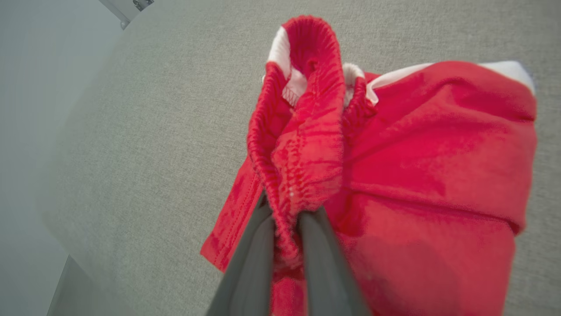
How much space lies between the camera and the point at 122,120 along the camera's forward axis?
292 mm

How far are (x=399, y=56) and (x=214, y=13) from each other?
274 mm

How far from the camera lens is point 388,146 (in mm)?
132

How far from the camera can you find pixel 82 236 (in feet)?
0.852

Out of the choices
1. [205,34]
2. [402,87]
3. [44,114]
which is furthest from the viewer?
[44,114]

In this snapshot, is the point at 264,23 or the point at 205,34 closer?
the point at 264,23

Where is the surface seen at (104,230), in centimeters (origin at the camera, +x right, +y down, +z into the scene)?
(-20.5, 8.3, 24.1)

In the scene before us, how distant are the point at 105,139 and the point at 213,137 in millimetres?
198

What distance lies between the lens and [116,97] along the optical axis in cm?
32.6

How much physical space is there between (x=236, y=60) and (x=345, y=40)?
0.118m

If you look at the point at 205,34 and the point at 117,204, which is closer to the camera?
the point at 117,204

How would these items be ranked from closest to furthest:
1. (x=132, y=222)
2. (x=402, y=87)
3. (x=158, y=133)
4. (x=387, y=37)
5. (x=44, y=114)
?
(x=402, y=87) < (x=387, y=37) < (x=132, y=222) < (x=158, y=133) < (x=44, y=114)

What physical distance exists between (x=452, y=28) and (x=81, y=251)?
449 mm

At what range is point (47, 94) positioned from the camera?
558mm

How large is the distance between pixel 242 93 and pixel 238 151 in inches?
2.55

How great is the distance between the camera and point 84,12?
1.997 feet

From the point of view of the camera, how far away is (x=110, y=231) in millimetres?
236

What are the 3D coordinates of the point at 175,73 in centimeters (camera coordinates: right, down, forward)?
(-14.0, -11.2, 28.1)

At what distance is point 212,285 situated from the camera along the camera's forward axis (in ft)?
0.545

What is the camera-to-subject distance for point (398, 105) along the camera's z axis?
13.5cm

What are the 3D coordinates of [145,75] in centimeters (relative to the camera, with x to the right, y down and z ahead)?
(-20.1, -12.4, 31.2)

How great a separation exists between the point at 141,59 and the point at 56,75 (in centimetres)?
47.3

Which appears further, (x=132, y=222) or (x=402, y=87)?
(x=132, y=222)
